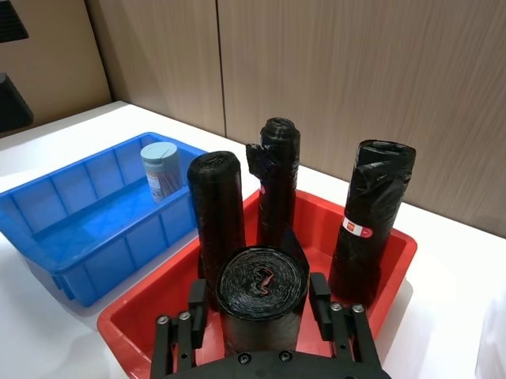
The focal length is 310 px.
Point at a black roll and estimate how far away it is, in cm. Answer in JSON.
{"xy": [261, 296], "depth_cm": 14.3}
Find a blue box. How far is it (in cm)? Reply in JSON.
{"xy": [72, 229], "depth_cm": 41.1}
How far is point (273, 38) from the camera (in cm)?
46.3
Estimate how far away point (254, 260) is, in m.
0.160
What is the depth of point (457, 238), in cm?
39.6
